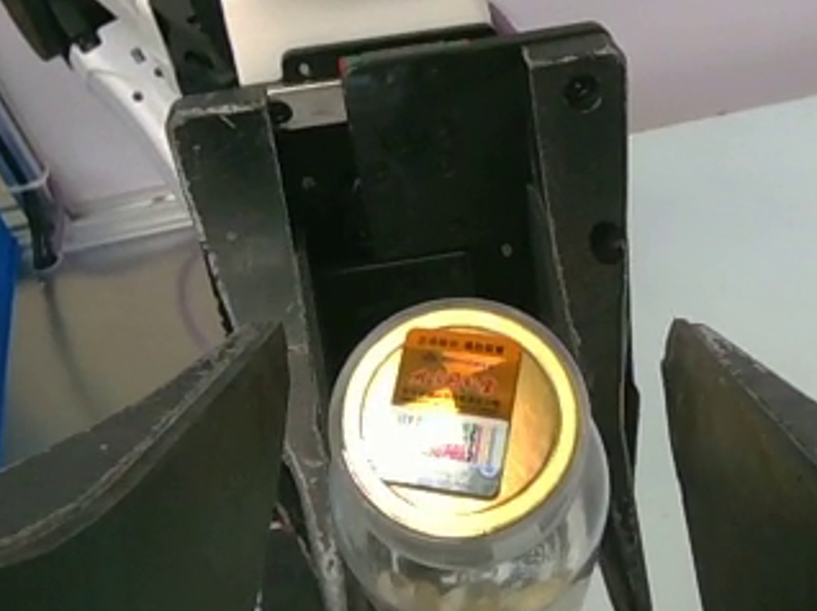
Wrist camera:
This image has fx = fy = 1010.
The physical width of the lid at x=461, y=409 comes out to 3.7 cm.
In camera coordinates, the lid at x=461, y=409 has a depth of 15.1 cm.
